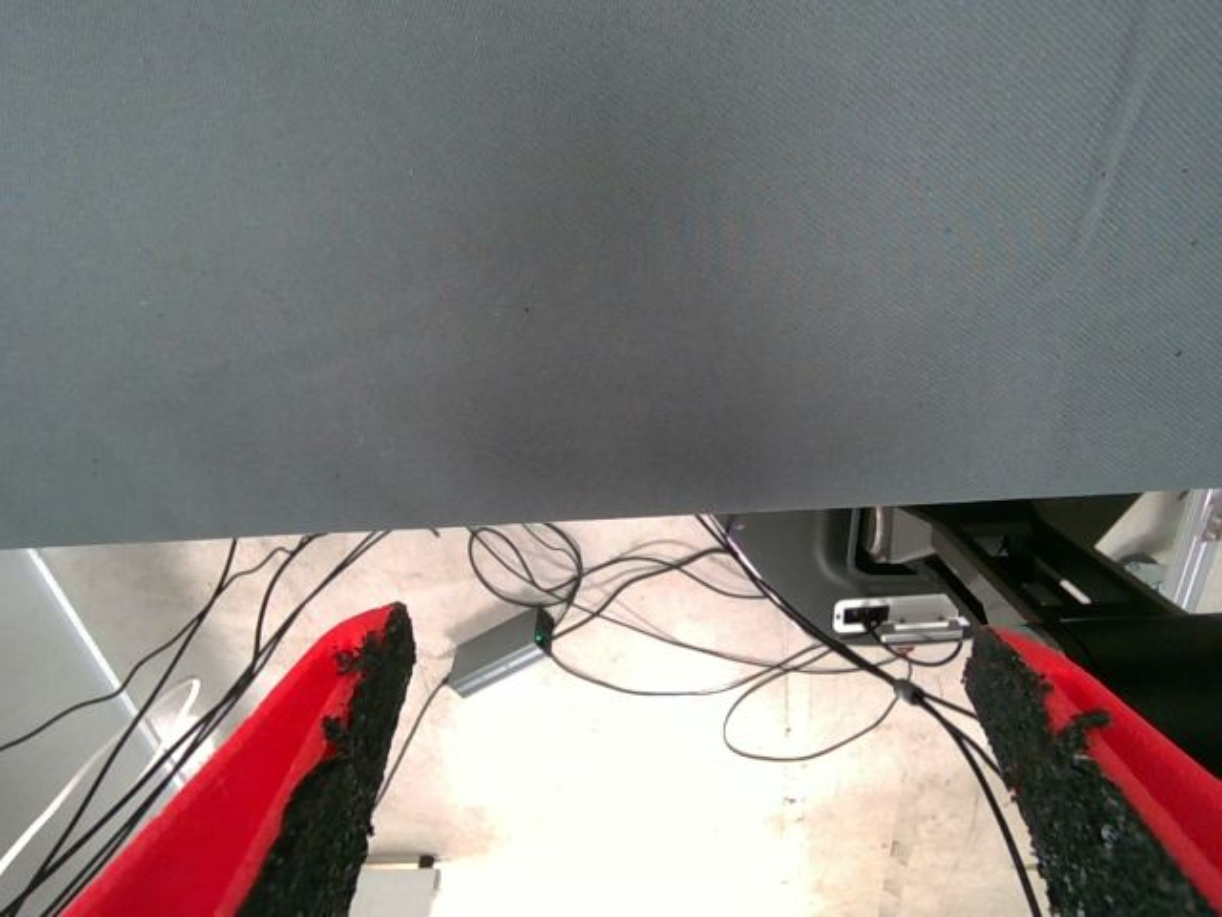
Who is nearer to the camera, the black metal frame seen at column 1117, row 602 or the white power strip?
The black metal frame.

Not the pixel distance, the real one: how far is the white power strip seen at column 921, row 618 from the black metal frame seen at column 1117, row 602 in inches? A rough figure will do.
15 inches.

